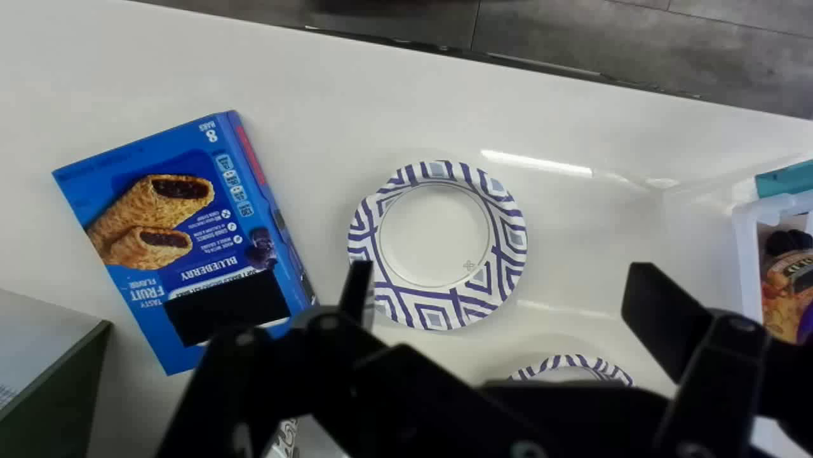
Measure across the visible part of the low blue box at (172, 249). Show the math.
True size ≈ 14.8 cm
Edge pixels: (111, 276), (276, 206)
Size in pixels = √((276 - 111)² + (276 - 206)²) = 179 px
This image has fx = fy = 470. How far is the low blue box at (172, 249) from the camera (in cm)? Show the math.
Distance from the camera = focal length × true size / size in pixels = 470 × 14.8 / 179 = 38.9 cm
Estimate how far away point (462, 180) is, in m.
0.379
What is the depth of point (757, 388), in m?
0.087
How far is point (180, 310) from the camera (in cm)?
39.8
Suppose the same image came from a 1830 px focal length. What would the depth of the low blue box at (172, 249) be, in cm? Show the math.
Distance from the camera = focal length × true size / size in pixels = 1830 × 14.8 / 179 = 151.3 cm
